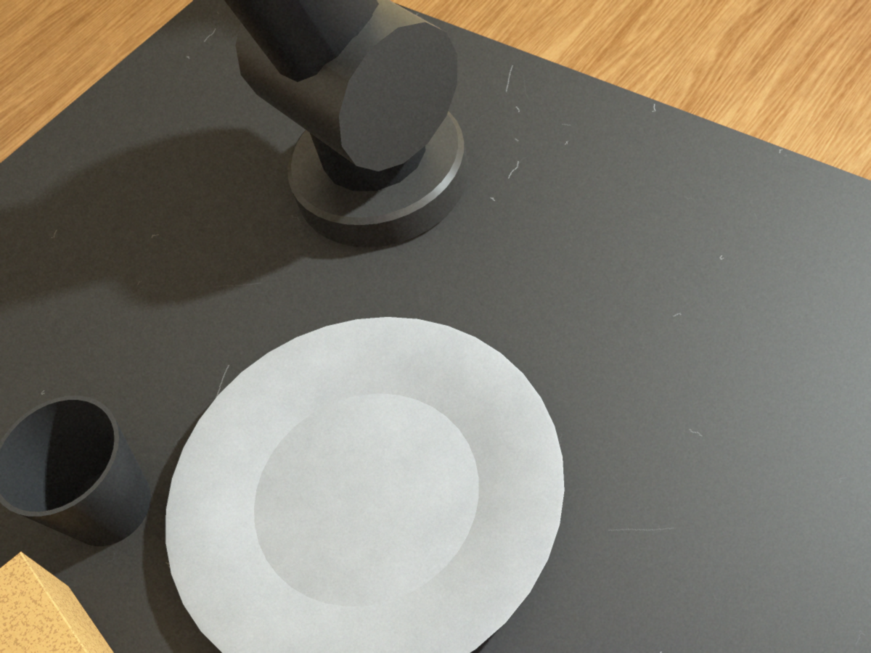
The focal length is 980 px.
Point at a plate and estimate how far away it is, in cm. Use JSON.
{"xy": [366, 495], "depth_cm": 64.9}
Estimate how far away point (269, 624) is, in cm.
60.2
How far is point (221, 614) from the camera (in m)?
0.608
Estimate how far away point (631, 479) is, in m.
0.628
